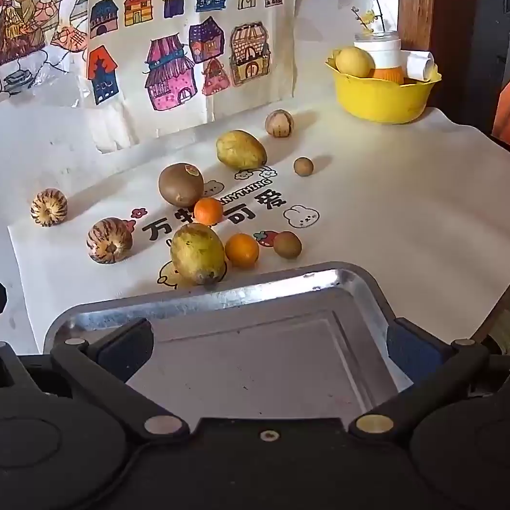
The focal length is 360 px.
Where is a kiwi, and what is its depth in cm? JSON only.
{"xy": [181, 183], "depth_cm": 42.3}
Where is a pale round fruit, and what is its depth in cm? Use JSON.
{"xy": [352, 61], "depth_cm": 52.3}
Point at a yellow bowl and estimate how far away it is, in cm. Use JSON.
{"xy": [368, 98], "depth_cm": 56.0}
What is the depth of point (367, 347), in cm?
28.4
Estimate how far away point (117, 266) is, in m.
0.376
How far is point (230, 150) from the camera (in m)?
0.481
